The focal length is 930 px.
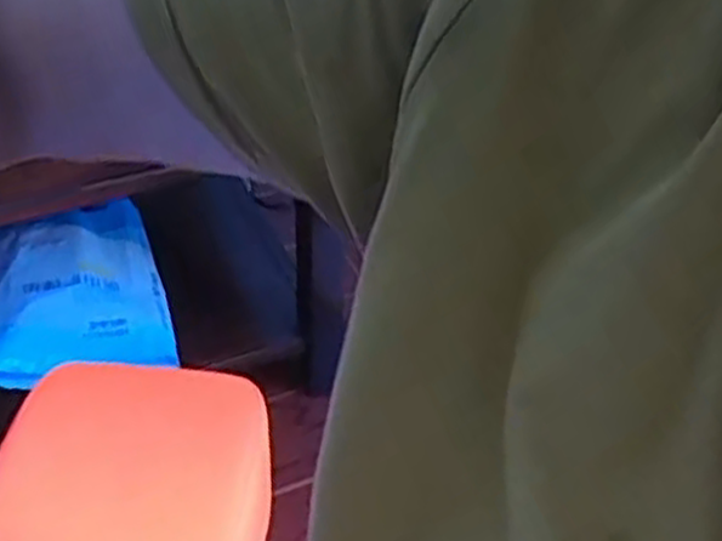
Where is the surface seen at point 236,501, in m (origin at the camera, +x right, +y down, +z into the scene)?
(-0.129, 0.239, 0.965)

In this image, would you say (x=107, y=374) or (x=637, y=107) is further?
(x=107, y=374)

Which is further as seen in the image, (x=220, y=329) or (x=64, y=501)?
(x=220, y=329)

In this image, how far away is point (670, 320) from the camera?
0.201 meters

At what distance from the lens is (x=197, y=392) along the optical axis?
1052 mm

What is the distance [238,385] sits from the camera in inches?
41.98

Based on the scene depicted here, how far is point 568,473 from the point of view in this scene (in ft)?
0.724

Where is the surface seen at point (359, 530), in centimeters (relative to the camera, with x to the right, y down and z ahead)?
(0.0, 7.3, 26.1)

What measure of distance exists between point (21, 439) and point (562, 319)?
33.72 inches

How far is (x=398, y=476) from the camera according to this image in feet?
0.849

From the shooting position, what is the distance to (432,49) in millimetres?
224

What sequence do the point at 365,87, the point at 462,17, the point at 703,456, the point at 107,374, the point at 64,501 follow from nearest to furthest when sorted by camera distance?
the point at 703,456
the point at 462,17
the point at 365,87
the point at 64,501
the point at 107,374

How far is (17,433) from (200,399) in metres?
0.192

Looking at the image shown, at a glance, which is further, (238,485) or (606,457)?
(238,485)

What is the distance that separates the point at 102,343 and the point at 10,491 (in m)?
0.292

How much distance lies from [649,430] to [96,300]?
107.5 centimetres

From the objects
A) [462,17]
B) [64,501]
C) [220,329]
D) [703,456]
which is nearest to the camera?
[703,456]

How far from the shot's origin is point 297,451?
1.242m

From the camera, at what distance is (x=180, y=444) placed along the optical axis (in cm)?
100.4

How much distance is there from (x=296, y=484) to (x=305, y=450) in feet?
0.177

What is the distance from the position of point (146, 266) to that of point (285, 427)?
28.9 centimetres

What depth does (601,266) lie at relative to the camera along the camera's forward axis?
0.210 meters

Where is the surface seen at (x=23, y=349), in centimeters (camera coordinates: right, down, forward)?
(-40.8, 9.6, 113.9)
